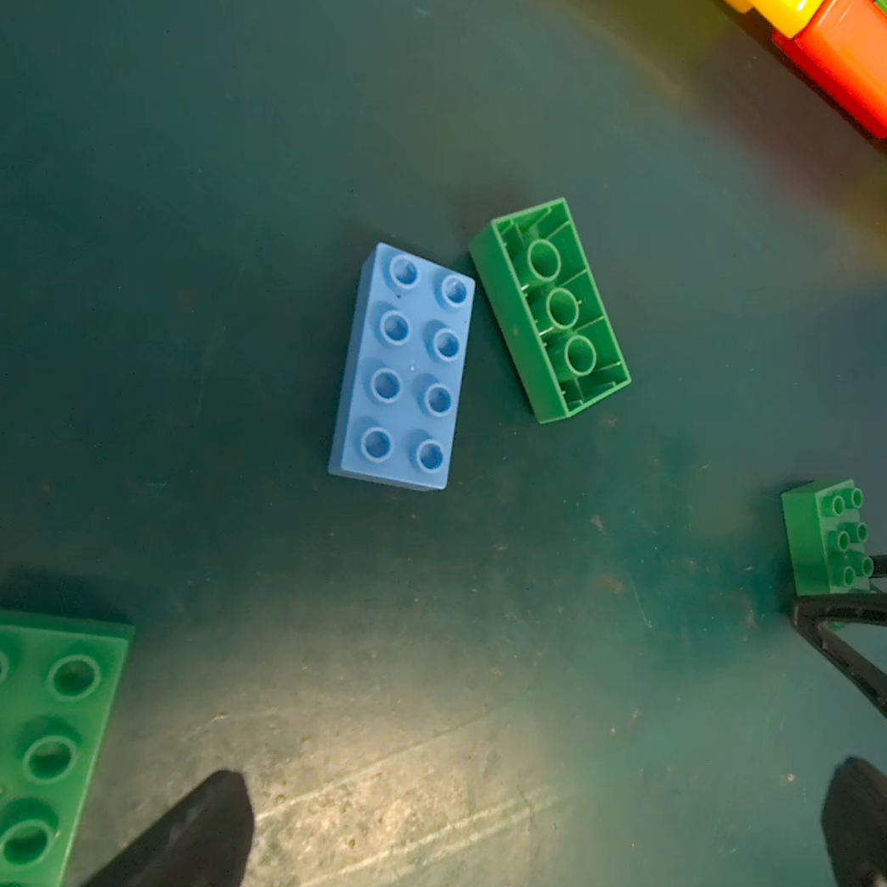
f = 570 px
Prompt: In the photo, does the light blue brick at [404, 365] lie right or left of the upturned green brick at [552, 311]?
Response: left

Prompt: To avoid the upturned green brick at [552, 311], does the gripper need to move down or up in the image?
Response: down

